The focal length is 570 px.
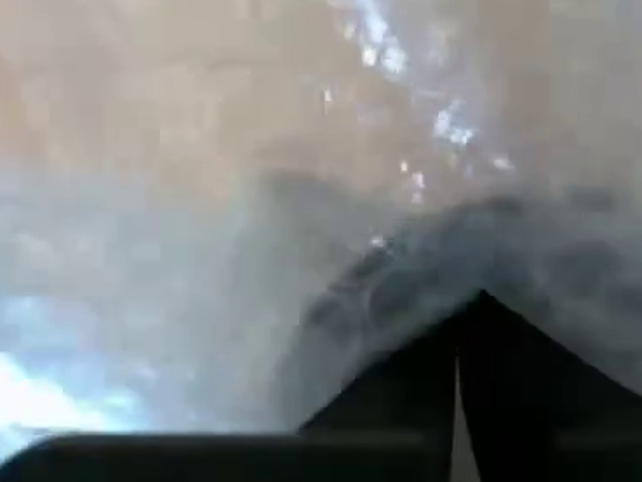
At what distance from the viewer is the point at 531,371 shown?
70mm

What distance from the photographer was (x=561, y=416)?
0.059m

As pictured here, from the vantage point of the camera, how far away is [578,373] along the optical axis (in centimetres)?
6.8

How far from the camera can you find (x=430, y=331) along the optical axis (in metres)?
0.084

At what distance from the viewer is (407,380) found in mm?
69

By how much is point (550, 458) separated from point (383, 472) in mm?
31

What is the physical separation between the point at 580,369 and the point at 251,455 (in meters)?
0.050

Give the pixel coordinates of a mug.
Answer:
(540, 254)

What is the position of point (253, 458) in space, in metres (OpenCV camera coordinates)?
(-0.004, 0.013, 0.036)

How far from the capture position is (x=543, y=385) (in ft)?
0.216

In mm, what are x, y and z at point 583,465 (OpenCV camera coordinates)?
(24, 21, 50)

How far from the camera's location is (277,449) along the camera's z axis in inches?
1.39

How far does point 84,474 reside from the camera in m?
0.037
